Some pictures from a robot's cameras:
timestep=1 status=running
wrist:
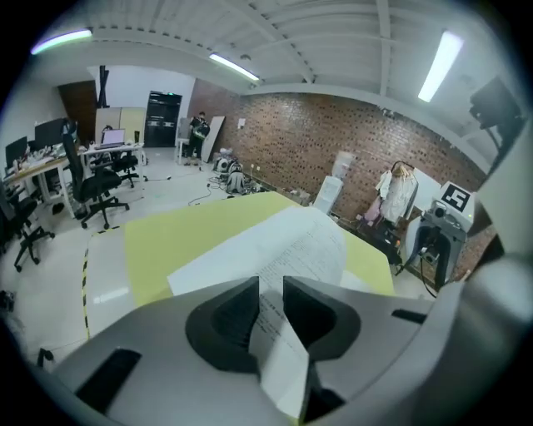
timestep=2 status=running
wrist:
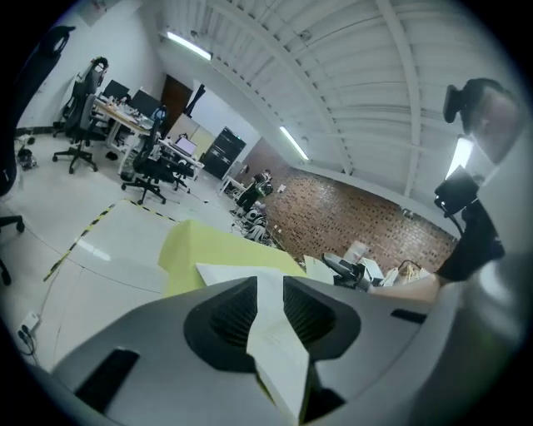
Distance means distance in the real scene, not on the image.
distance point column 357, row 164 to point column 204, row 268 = 12 ft.
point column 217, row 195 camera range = 14 ft.
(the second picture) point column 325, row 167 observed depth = 12 ft.
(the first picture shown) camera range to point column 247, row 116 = 11 ft.
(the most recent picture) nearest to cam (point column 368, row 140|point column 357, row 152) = Point column 368, row 140.
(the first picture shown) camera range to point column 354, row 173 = 7 ft.
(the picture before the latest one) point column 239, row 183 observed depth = 8 ft.
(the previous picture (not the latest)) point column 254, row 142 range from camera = 11 ft.
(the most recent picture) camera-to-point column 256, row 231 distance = 9 ft.
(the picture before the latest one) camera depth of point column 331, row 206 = 7 ft.
